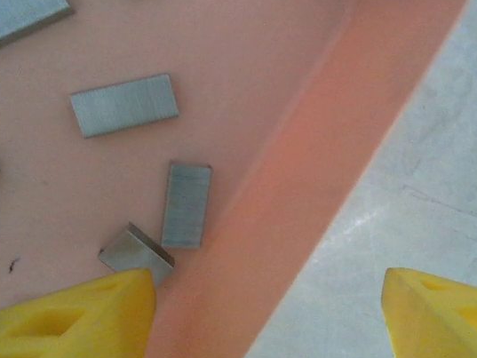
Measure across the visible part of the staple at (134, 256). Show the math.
Actual span ≈ 2.0 cm
Edges: (112, 239), (162, 279)
Span in the image = sqrt((162 - 112)^2 + (279 - 239)^2) = 64 px
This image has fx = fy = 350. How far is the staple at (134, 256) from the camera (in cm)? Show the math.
Distance = focal length * actual span / span in the image = 350 * 2.0 / 64 = 10.9 cm
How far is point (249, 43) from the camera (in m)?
0.108
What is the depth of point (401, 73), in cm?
8.0
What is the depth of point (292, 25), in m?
0.110
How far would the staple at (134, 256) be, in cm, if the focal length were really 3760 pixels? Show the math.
Distance = focal length * actual span / span in the image = 3760 * 2.0 / 64 = 117.5 cm
